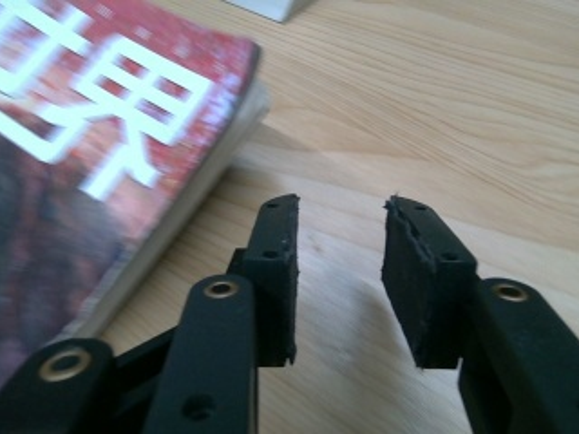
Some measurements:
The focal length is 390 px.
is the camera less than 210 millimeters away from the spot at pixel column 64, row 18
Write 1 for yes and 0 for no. 1
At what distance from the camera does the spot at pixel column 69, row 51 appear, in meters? 0.112 meters
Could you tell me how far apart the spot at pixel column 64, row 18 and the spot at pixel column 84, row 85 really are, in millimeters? 24 millimeters
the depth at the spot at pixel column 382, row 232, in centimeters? 12.9 centimeters
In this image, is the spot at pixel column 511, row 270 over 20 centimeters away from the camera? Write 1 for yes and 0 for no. 0
